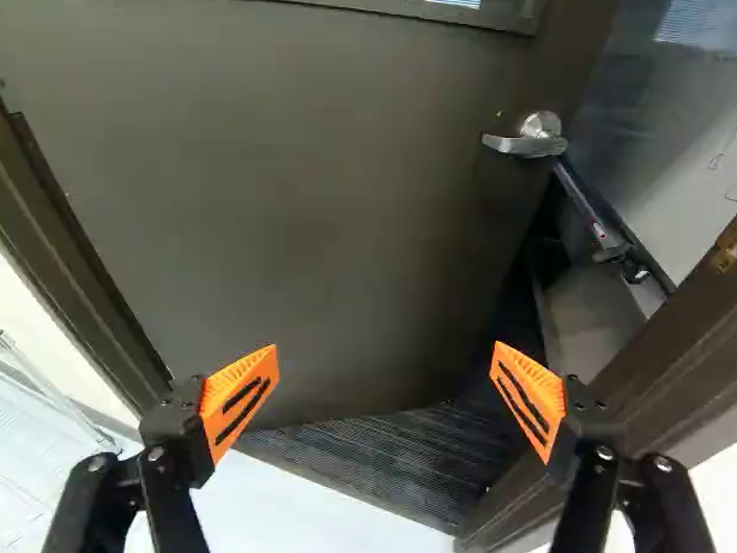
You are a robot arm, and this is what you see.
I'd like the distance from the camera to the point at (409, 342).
Depth: 84.9 cm.

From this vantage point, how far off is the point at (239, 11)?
Depth: 37.8 cm.

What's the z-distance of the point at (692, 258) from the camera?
That's 62.2 cm.

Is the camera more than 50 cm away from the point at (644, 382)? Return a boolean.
false

